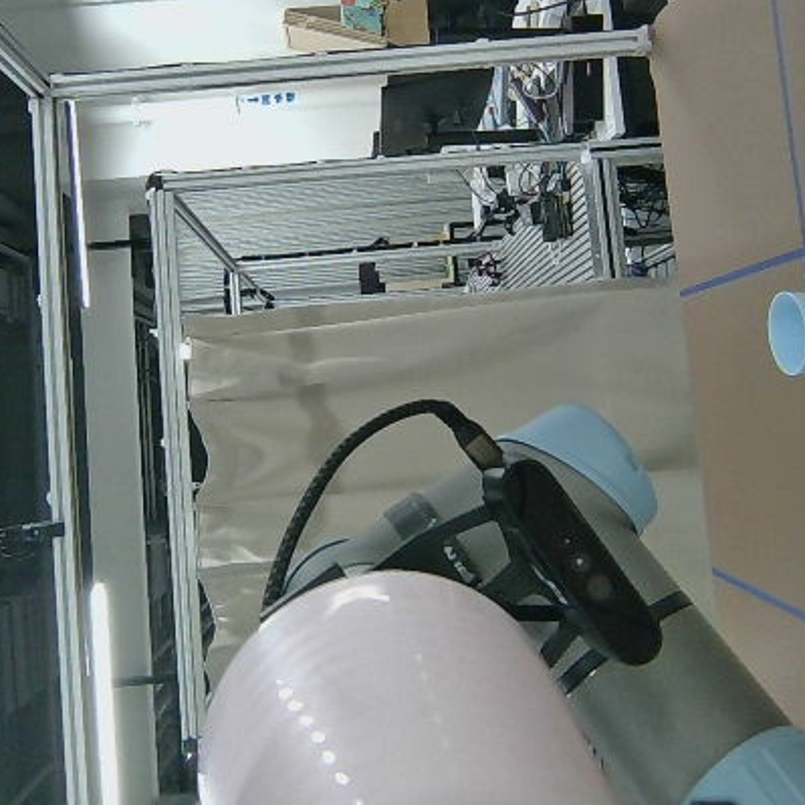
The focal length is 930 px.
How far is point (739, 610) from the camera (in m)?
1.237
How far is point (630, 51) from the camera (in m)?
1.387
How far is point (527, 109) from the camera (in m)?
2.466
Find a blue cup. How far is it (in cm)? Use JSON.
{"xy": [803, 350], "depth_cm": 80.9}
